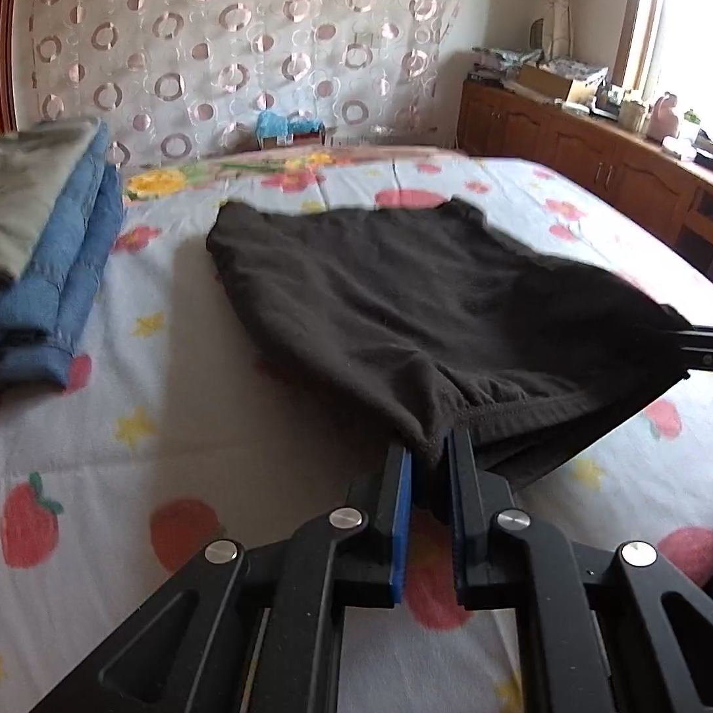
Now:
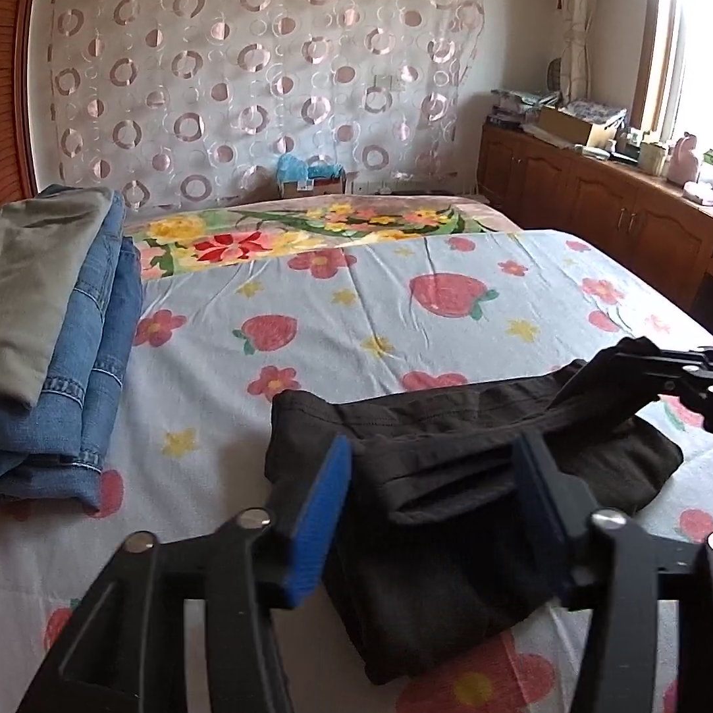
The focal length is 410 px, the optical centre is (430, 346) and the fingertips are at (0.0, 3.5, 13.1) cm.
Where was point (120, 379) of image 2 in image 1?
[98, 276]
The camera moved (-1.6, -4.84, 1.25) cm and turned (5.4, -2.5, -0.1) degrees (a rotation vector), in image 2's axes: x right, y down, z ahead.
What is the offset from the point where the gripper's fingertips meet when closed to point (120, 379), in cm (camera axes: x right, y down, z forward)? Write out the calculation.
Match in image 1: (98, 276)
Lens distortion: too large to triangulate
Depth by eye ≈ 20.7 cm
Right of the camera ≈ -19.9 cm
Down from the camera ≈ 2.1 cm
From the fingertips = (right, down, depth) - fingertips = (-19.9, 2.1, 20.7) - (0.0, 3.5, 13.1) = (-19.9, -1.4, 7.6) cm
Would the fingertips close on that exact spot? no
